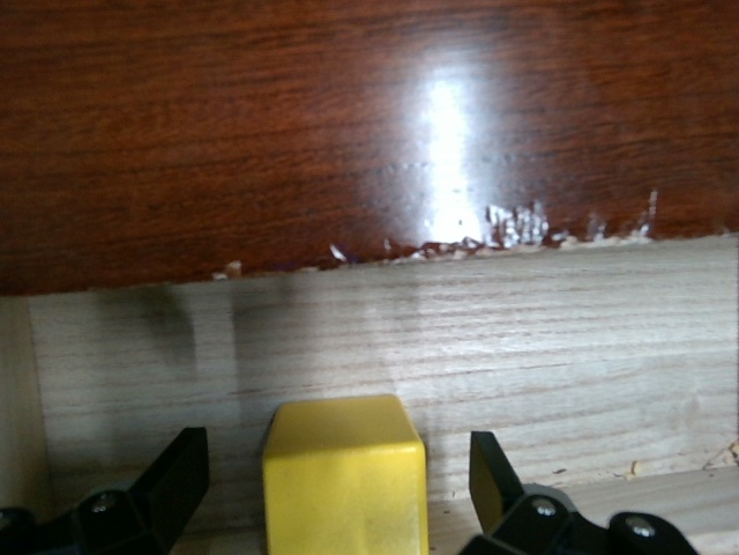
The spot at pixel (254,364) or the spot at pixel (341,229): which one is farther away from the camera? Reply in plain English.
In this photo, of the spot at pixel (254,364) and the spot at pixel (341,229), the more distant one is the spot at pixel (254,364).
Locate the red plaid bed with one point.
I can't answer that: there isn't a red plaid bed in the photo.
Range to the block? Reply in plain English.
Along the camera's viewing axis, the block is 5.2 inches out.
